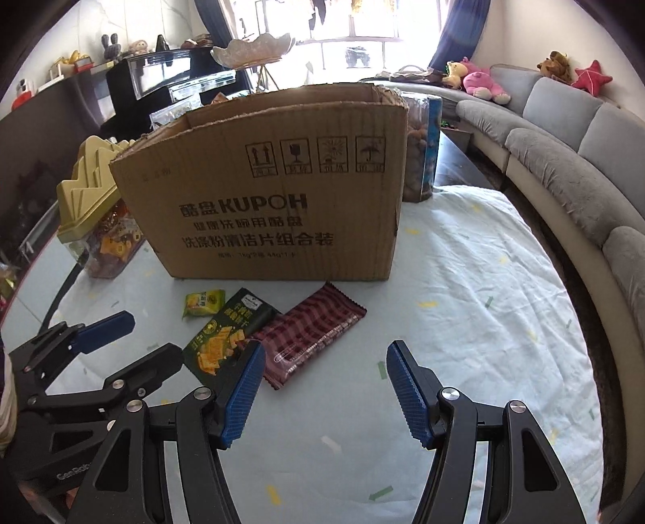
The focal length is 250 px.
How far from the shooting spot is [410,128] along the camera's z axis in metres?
0.235

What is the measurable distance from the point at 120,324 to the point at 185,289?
0.319 ft

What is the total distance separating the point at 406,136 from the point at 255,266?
161 millimetres

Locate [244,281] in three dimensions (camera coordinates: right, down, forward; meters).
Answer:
(-0.080, 0.004, 0.234)

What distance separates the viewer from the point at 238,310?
0.195 m

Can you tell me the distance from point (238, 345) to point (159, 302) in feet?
0.438

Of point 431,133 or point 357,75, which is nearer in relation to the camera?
point 431,133

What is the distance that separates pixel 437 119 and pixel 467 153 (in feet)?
4.916

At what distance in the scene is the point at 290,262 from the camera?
8.17 inches

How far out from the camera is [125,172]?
0.137 m

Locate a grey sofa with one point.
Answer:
(564, 161)

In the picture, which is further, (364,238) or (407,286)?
(407,286)

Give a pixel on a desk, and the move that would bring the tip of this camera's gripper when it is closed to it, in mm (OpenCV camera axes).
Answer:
(464, 282), offset (130, -32, 81)

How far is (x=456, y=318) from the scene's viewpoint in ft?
0.616

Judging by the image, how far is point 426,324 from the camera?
18.8cm

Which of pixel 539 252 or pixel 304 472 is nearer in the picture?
pixel 304 472

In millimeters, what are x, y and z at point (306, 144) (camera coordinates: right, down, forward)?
(-11, -76, 126)

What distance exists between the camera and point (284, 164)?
137mm

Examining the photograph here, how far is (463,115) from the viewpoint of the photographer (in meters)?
1.177
